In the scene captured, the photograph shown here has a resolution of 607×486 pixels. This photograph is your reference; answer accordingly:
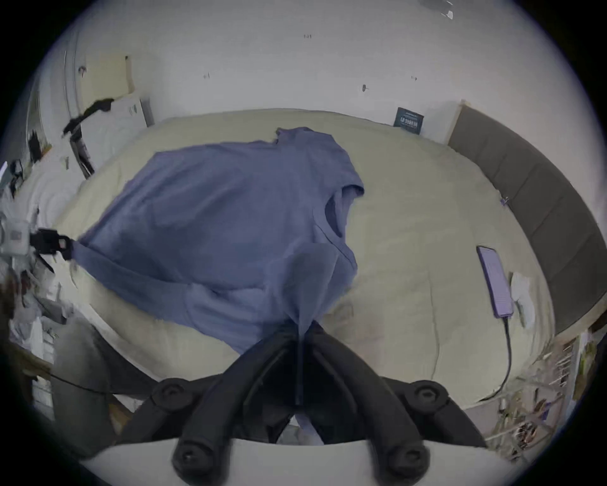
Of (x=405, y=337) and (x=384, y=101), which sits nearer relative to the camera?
(x=405, y=337)

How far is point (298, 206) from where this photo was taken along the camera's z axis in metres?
0.29

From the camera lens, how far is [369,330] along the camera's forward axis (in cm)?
18.9

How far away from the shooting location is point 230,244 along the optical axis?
0.781 feet

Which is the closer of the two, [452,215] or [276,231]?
[276,231]

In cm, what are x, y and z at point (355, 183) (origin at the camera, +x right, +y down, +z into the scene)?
(10.0, -11.5, 32.5)

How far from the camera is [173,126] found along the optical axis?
698 mm

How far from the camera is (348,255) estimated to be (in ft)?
0.79

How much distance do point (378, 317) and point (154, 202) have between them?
0.45m

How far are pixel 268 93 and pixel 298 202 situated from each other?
98.0cm

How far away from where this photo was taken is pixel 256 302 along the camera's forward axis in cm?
18.5

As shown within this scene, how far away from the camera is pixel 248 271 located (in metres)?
0.21

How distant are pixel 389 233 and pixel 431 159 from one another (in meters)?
0.48

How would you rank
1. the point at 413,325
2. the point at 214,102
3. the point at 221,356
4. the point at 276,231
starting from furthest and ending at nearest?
the point at 214,102, the point at 276,231, the point at 413,325, the point at 221,356

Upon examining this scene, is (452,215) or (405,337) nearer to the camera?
(405,337)

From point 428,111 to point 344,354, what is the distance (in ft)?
4.19

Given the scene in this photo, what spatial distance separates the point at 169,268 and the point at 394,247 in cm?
33.5

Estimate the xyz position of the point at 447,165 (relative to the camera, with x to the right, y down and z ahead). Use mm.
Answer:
(537, -291, 485)

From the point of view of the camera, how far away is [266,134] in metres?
0.50

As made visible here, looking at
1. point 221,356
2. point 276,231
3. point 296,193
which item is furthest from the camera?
point 296,193

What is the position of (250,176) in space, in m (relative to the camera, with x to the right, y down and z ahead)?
(-0.106, -0.135, 0.336)

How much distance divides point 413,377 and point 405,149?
669 millimetres

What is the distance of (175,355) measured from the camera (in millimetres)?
154
